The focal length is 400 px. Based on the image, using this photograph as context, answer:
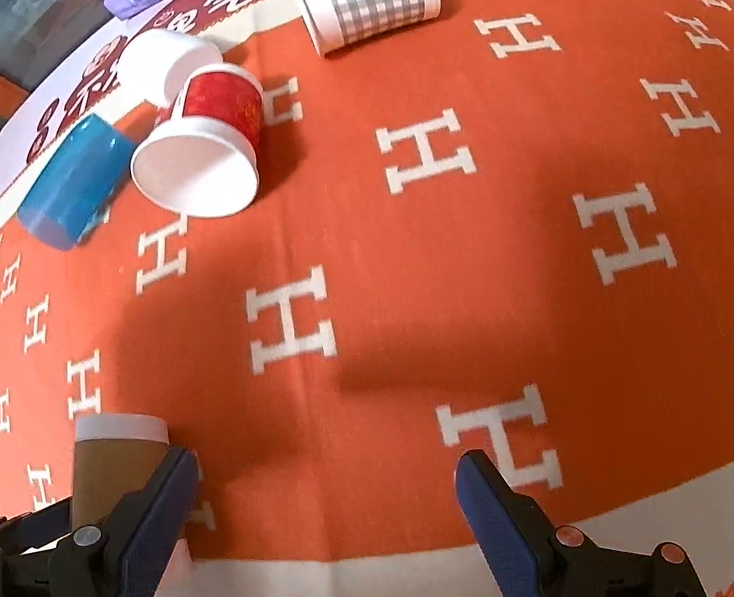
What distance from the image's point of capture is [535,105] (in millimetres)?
193

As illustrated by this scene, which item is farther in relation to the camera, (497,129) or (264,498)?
(497,129)

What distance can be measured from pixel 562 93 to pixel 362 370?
0.196 metres

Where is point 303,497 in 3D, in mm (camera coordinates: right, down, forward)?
(-29, 94, 170)

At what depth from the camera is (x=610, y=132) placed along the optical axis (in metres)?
0.177

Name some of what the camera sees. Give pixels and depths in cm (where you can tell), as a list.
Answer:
- white cup (159, 61): 23.0 cm
- grey checked cup (366, 0)
- blue cup (75, 187): 23.7 cm
- red cup (205, 149): 18.8 cm

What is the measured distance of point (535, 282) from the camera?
16.9cm

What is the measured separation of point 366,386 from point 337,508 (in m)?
0.059

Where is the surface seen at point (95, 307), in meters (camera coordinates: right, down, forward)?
(-0.201, 0.000, 0.247)

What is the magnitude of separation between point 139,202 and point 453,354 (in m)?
0.248

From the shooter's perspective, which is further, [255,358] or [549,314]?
[255,358]

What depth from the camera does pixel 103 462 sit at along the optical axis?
145 millimetres

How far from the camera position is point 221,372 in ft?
0.656

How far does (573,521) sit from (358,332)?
133 millimetres

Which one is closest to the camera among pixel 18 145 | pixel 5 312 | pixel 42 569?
pixel 42 569

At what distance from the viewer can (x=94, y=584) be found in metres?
0.048

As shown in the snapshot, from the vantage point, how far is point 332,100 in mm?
231

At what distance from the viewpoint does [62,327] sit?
0.255 m
